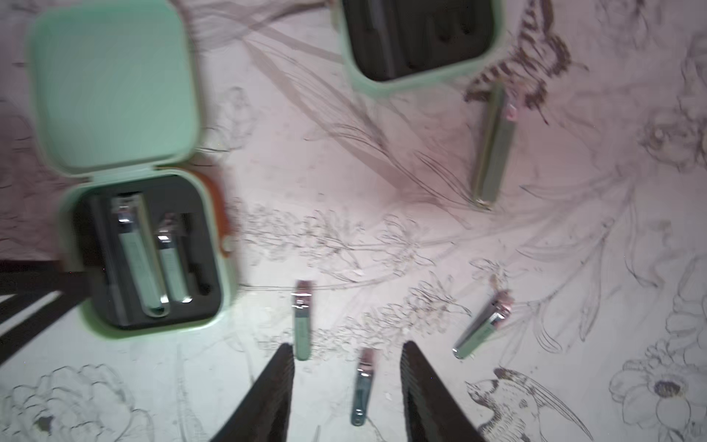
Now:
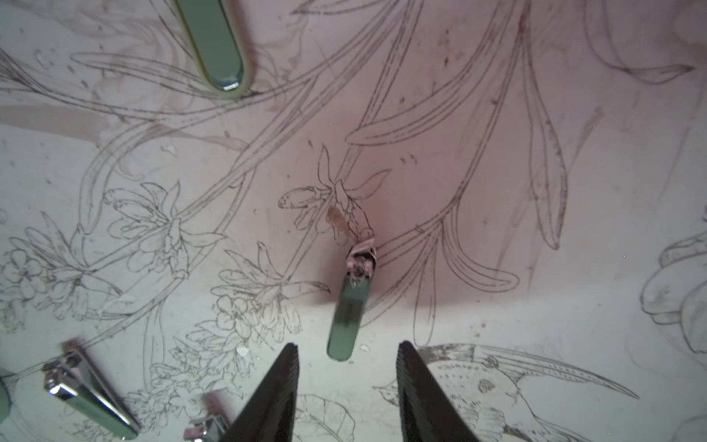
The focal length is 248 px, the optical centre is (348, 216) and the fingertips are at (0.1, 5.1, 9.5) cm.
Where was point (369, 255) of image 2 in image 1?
[506, 307]
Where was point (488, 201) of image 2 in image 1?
[563, 304]
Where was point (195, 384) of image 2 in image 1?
[364, 340]
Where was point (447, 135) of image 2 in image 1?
[558, 267]
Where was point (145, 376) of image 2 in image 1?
[336, 322]
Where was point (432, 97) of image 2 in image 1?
[558, 248]
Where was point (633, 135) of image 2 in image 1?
[628, 303]
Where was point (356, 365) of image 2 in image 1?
[463, 365]
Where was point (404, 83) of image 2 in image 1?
[550, 237]
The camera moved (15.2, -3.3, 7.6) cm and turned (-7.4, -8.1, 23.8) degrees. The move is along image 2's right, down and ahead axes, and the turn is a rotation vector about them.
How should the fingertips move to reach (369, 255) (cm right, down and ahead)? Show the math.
Same point in image 1: (506, 307)
Lens distortion: small
With the camera's turn undone = (506, 307) rotated by (7.4, 8.1, -23.8) degrees = (575, 197)
Parallax in x = 575 - 369 = 206 px
Pixels from centre = 575 - 348 = 227 px
Depth = (focal length * move right - pixels from centre * move ahead) / parallax = (248 * 15.2 - 227 * 7.6) / 206 = (3769.6 - 1725.2) / 206 = 2044.4 / 206 = 9.9 cm
Right of the camera ~ 0.9 cm
Down from the camera ~ 1.4 cm
Offset = (right, down, depth) - fingertips = (0.9, 1.4, 9.9) - (0.1, 5.1, 9.5) = (0.8, -3.7, 0.4) cm
If I closed now, would that point be between the fingertips? no
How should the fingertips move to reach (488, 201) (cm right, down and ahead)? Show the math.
Same point in image 1: (563, 304)
Lens distortion: small
With the camera's turn undone = (563, 304) rotated by (7.4, 8.1, -23.8) degrees = (643, 167)
Parallax in x = 643 - 488 = 155 px
Pixels from centre = 643 - 348 = 295 px
Depth = (focal length * move right - pixels from centre * move ahead) / parallax = (248 * 15.2 - 295 * 7.6) / 155 = (3769.6 - 2242) / 155 = 1527.6 / 155 = 9.9 cm
Right of the camera = (x - centre x) * depth / focal length = (488 - 348) * 9.9 / 248 = 5.6 cm
Down from the camera = (y - centre y) * depth / focal length = (201 - 216) * 9.9 / 248 = -0.6 cm
Offset = (right, down, depth) - fingertips = (5.6, -0.6, 9.9) - (0.1, 5.1, 9.5) = (5.5, -5.7, 0.4) cm
If I closed now, would that point be between the fingertips? no
